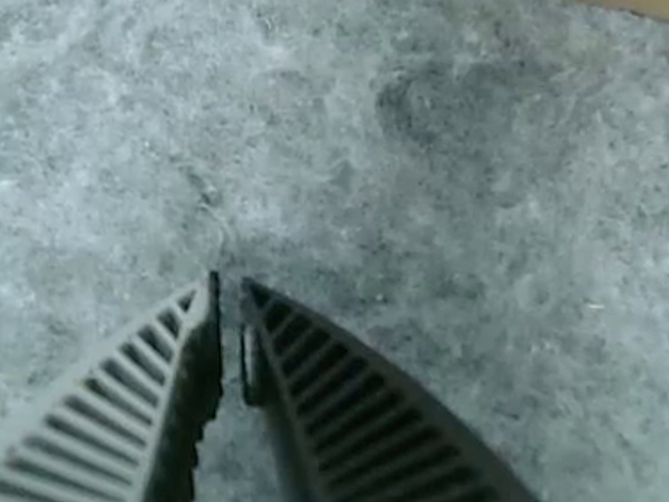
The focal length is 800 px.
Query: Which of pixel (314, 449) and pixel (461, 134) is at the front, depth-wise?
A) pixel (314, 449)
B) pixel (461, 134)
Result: A) pixel (314, 449)
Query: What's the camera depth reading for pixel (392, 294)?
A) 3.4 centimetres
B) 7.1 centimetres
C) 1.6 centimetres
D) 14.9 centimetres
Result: D) 14.9 centimetres
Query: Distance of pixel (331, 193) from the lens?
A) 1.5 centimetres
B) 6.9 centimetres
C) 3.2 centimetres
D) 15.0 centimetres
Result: D) 15.0 centimetres
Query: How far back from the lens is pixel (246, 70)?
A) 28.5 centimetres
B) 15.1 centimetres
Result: B) 15.1 centimetres
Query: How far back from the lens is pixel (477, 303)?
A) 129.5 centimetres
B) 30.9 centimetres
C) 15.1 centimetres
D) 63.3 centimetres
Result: C) 15.1 centimetres
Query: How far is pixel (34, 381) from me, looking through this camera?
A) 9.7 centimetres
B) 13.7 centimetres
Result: B) 13.7 centimetres
